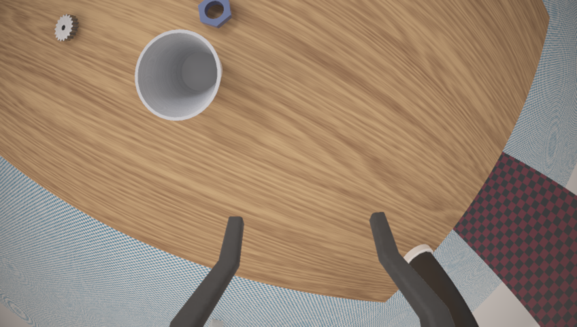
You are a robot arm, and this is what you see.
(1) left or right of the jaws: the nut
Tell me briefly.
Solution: Measured against the claw, the nut lies left.
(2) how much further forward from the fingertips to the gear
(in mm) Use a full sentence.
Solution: The remaining forward travel before the fingers are even with the gear is 215 mm.
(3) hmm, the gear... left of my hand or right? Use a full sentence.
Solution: Horizontally, the gear is offset from the gripper to the left.
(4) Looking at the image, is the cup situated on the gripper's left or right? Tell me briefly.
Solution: The cup is positioned to the gripper's left.
